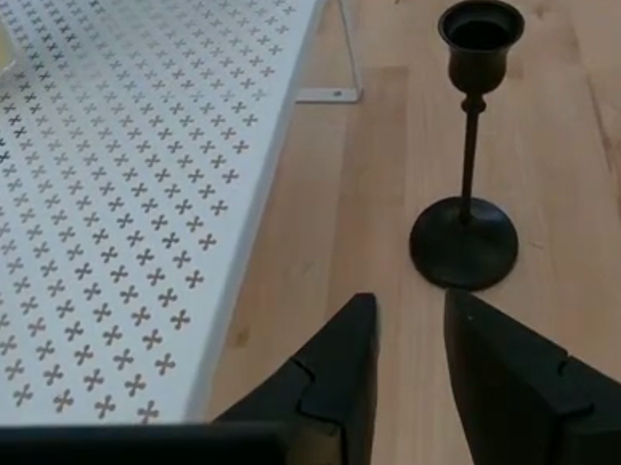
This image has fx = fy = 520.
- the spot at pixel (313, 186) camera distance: 15.3 inches
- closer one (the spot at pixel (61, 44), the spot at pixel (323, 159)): the spot at pixel (61, 44)
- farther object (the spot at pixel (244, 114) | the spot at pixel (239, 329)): the spot at pixel (239, 329)
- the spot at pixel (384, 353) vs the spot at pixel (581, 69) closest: the spot at pixel (384, 353)
